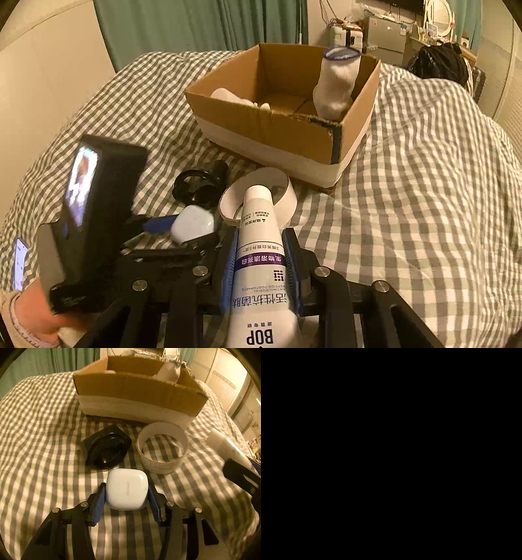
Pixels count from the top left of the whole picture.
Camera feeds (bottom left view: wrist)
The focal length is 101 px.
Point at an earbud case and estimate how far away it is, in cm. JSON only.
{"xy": [127, 489], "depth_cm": 9.8}
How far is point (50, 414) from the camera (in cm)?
16.8
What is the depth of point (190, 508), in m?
0.09
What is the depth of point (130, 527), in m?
0.10
